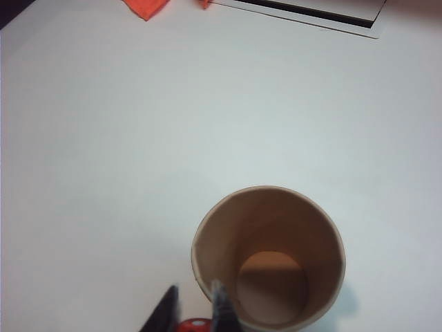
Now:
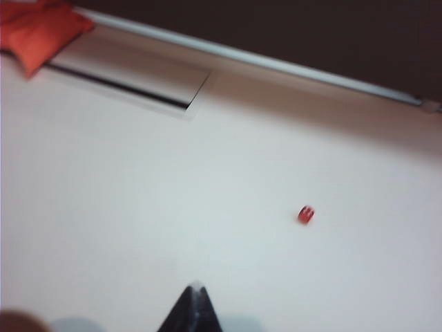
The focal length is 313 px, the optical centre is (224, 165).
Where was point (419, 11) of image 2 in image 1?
out of view
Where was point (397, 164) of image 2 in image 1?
out of view
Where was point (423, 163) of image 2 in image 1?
out of view
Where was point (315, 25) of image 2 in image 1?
out of view
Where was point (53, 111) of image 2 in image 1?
[233, 38]
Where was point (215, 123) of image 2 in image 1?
[407, 42]
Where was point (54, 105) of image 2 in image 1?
[233, 33]
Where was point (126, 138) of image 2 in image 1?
[307, 62]
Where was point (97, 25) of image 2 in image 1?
out of view
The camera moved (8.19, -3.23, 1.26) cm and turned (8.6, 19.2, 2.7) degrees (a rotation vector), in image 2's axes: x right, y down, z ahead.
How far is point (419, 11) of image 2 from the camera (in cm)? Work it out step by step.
Same point in image 1: out of view, so can't triangulate
Depth ≈ 36.4 cm
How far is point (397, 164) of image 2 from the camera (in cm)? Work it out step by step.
Same point in image 1: out of view, so can't triangulate
Depth ≈ 38.4 cm
